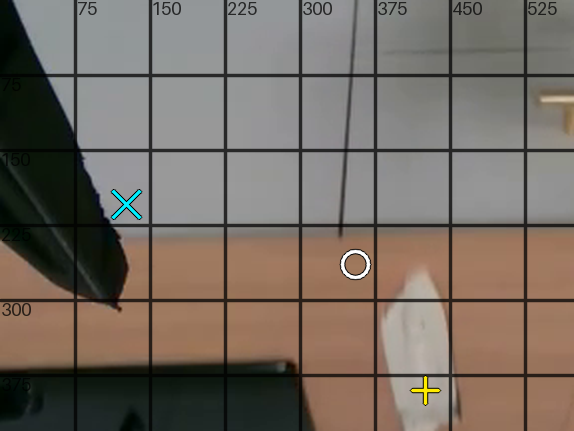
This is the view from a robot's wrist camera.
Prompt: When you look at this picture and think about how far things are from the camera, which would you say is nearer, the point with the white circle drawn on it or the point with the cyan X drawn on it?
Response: the point with the white circle drawn on it

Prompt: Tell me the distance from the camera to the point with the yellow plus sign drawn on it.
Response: 16.3 in

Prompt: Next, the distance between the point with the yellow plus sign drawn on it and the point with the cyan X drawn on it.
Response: 8.6 in

